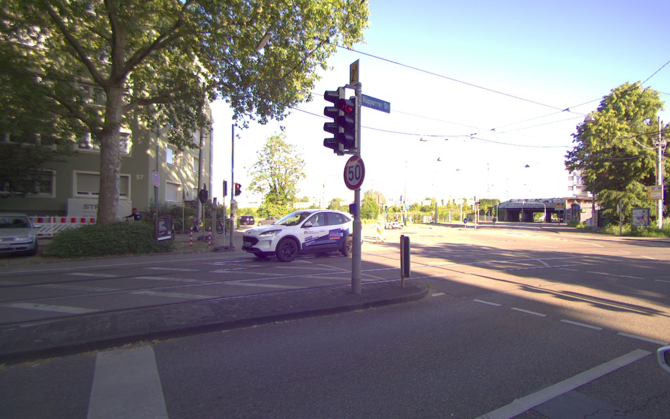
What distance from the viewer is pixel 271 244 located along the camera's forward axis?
10872 mm

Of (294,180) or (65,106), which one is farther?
(294,180)

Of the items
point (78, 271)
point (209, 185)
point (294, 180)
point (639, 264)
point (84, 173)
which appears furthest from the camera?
point (294, 180)

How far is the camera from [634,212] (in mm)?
33056

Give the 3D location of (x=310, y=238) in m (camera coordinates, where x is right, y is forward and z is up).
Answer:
(-0.80, 11.51, -0.93)

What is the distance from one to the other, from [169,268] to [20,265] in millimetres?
4253

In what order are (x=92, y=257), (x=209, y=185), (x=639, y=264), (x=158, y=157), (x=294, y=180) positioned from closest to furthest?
(x=639, y=264), (x=92, y=257), (x=158, y=157), (x=209, y=185), (x=294, y=180)

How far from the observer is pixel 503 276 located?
829cm

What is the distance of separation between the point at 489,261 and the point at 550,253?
14.4 ft

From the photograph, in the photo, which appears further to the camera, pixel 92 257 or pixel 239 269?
pixel 92 257

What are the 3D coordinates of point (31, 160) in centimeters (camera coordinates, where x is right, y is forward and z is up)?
(-1838, 2118, 282)

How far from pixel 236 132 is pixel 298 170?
142 feet

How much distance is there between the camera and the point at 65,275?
25.0 ft

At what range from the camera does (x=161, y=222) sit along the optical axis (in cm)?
1397

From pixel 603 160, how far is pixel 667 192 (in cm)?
765

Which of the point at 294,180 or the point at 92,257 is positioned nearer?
the point at 92,257

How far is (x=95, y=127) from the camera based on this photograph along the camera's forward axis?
16626 millimetres

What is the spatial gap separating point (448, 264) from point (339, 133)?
578 cm

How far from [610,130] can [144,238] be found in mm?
42719

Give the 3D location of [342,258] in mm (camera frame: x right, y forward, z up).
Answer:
(255, 11310, -1536)

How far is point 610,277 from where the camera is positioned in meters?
8.30

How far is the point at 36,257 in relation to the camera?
1129 cm

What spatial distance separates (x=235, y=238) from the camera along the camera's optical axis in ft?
61.6
